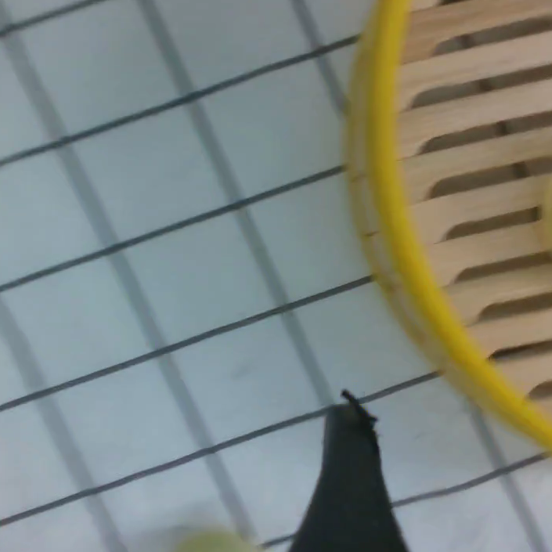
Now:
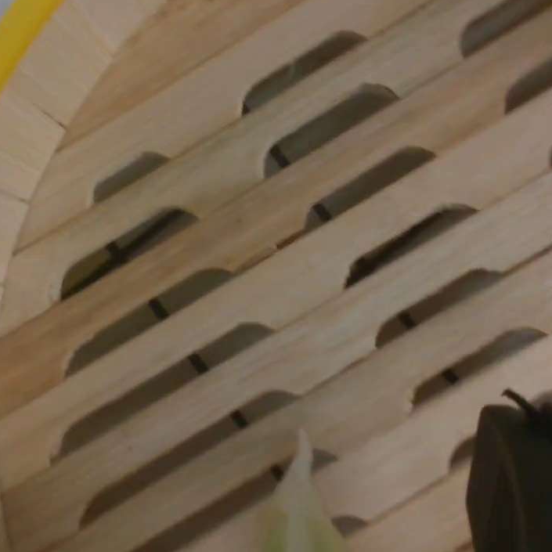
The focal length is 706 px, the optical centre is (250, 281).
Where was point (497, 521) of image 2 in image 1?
on the gripper
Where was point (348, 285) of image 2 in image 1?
out of view
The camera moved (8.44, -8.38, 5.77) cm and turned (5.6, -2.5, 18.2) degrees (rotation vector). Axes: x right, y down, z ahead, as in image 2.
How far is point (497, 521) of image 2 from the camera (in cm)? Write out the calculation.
Match in image 1: it moves with the camera, so can't triangulate
Depth ~ 10.3 cm
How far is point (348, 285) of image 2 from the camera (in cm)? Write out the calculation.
Match in image 1: out of view, so can't triangulate
Depth ~ 16.2 cm
